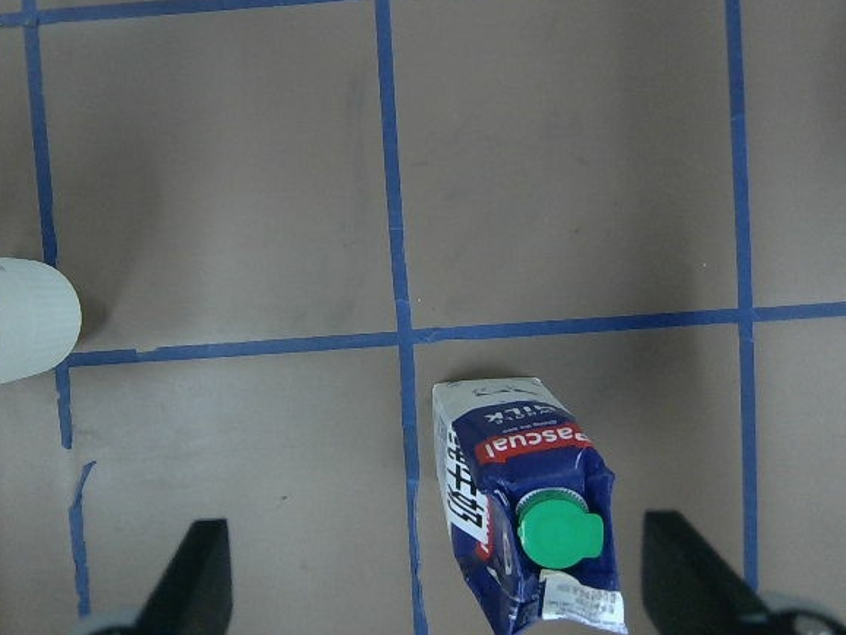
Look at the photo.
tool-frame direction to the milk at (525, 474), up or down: down
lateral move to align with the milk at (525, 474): 5 cm to the right
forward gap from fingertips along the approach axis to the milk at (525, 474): 14 cm
